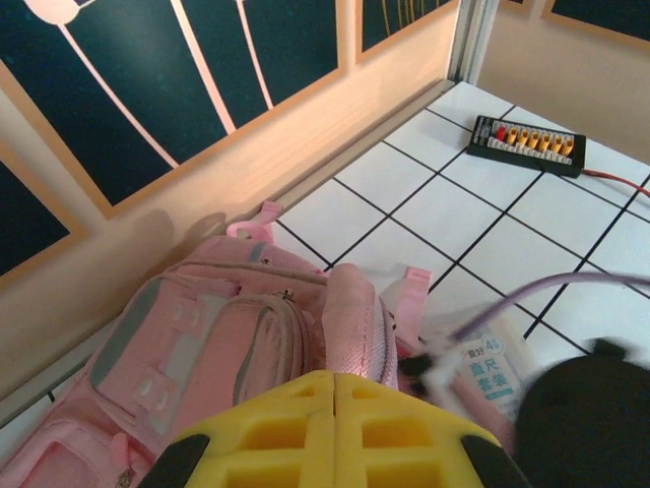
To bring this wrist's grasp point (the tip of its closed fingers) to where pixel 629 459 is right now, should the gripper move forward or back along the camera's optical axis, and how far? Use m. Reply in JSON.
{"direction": "forward", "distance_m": 0.021}

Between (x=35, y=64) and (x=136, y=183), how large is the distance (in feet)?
0.418

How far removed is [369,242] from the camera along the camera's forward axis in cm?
47.7

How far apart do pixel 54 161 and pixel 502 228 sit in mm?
460

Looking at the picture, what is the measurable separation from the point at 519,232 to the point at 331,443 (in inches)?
18.57

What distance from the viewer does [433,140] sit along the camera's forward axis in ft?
1.875

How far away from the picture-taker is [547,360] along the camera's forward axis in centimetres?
38.3

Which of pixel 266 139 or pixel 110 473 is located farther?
pixel 266 139

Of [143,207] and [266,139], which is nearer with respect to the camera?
[143,207]

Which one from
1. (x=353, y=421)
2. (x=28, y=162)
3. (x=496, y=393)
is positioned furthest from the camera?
(x=496, y=393)

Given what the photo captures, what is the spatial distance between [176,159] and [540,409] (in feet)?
1.229

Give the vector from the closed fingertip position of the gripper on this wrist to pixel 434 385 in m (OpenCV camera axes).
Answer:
(0.069, 0.054, 0.160)

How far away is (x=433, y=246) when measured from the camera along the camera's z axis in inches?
18.47

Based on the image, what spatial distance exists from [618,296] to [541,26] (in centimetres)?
39.7

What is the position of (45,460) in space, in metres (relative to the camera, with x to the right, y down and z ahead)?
(-0.233, 0.179, 0.333)

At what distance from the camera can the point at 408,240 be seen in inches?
18.68

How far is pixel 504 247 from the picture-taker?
46.0 centimetres

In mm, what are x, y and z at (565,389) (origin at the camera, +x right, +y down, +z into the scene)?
(81, 48, 134)

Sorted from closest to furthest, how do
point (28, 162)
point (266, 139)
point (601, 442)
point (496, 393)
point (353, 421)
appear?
point (353, 421) < point (601, 442) < point (28, 162) < point (496, 393) < point (266, 139)

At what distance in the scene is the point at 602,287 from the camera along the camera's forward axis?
1.389 feet

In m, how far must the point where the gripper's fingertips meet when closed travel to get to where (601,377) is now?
0.096

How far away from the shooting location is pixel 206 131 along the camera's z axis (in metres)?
0.410

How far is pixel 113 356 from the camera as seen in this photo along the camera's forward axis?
36.5 centimetres

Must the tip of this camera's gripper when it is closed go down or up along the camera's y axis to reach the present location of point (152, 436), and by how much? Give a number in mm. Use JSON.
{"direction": "down", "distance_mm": 118}

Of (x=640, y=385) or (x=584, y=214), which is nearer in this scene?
(x=640, y=385)

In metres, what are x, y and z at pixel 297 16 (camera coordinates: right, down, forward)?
(-0.027, -0.236, 0.411)

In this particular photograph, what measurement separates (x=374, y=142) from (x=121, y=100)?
1.131ft
